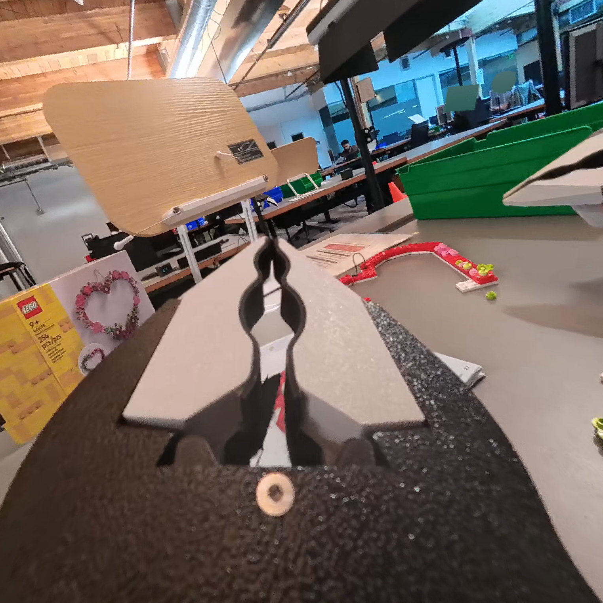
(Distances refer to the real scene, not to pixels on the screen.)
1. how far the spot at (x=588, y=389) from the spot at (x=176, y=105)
0.595m.
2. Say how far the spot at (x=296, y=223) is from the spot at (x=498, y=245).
1.670m.
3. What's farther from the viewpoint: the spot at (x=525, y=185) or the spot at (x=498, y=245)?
The spot at (x=498, y=245).
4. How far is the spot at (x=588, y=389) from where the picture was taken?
0.198m.
